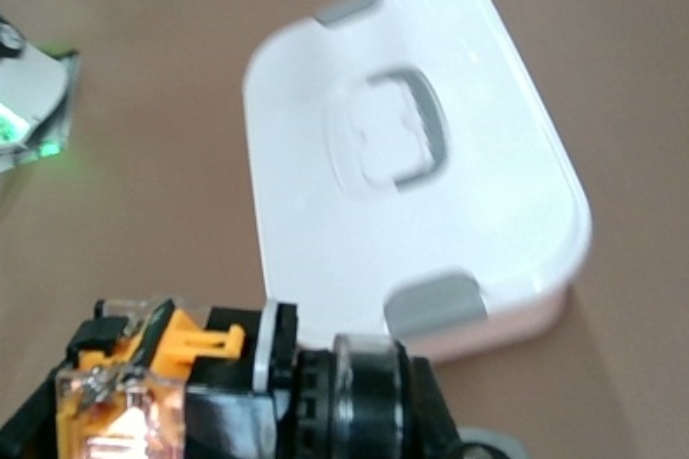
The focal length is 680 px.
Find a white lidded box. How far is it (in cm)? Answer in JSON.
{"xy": [499, 95], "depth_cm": 52.9}
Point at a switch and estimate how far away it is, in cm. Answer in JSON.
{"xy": [189, 421], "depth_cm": 12.2}
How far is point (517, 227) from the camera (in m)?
0.460
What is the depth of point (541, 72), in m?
0.717
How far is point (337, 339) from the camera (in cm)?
14.4
